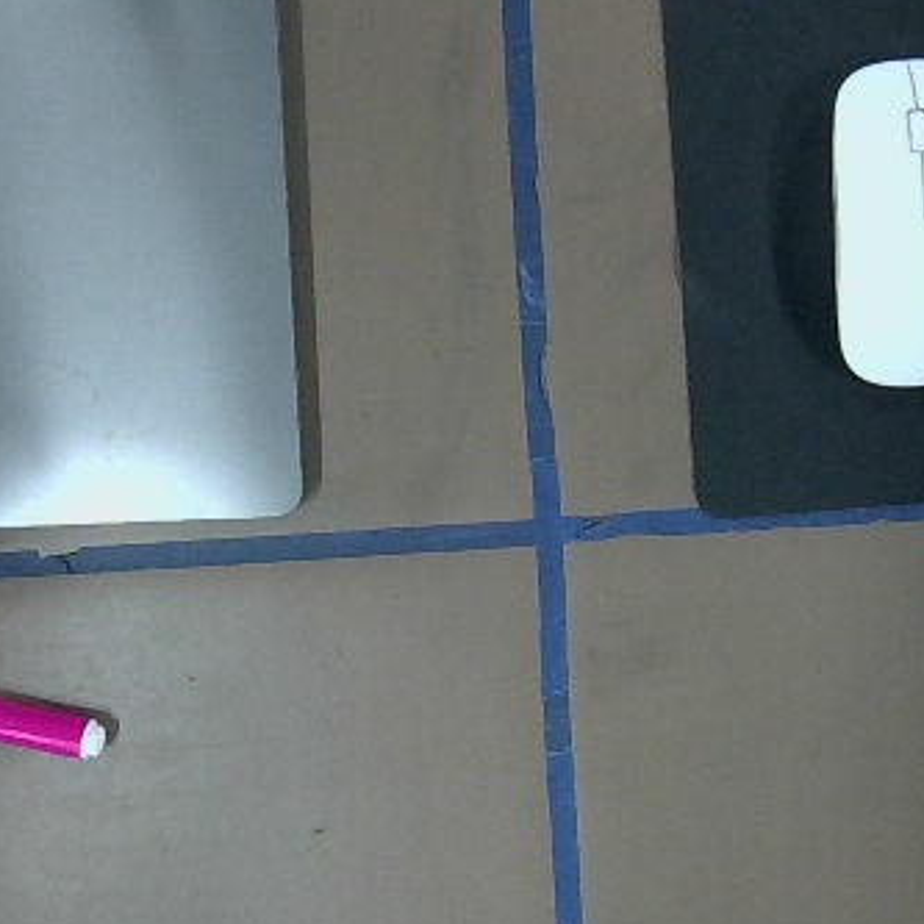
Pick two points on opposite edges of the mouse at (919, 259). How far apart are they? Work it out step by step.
Physical span ≈ 11.4 cm
Edges: (919, 59), (919, 387)
Span in pixels = 387 − 59 = 328 px
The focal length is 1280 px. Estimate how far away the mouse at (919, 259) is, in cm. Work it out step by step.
Distance = focal length × physical span / span in pixels = 1280 × 11.4 / 328 = 44.5 cm
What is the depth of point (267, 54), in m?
0.46
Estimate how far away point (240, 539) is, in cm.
48.1
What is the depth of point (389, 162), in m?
0.47
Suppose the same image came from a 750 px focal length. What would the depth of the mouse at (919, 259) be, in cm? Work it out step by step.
Distance = focal length × physical span / span in pixels = 750 × 11.4 / 328 = 26.1 cm
